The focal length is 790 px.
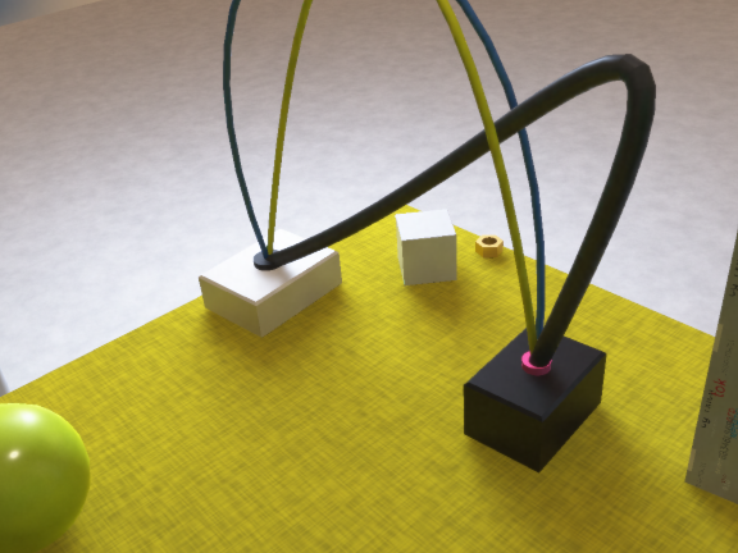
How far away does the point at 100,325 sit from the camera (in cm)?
189.7

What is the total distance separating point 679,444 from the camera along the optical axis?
1.512ft

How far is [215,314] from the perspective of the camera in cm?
60.5

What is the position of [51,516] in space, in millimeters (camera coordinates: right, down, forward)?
(-161, 122, 399)

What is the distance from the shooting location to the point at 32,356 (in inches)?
71.40

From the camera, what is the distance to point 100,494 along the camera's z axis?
1.508 ft

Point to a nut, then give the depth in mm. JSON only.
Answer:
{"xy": [488, 246], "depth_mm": 639}

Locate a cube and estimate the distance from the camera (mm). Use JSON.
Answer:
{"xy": [427, 247], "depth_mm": 601}

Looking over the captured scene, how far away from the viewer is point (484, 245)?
2.103 feet

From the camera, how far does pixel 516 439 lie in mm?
447

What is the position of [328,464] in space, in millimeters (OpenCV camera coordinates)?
(-24, 111, 467)

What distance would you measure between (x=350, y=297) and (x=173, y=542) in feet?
0.792

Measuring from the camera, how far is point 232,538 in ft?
1.400
